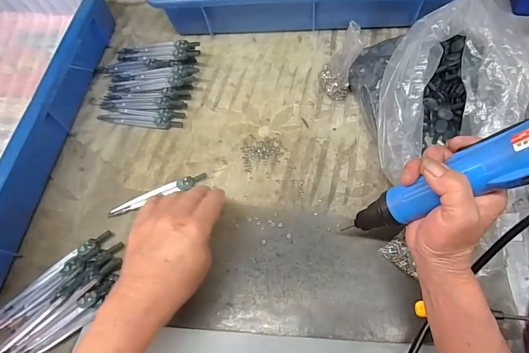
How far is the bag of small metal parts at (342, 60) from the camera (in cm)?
45.9
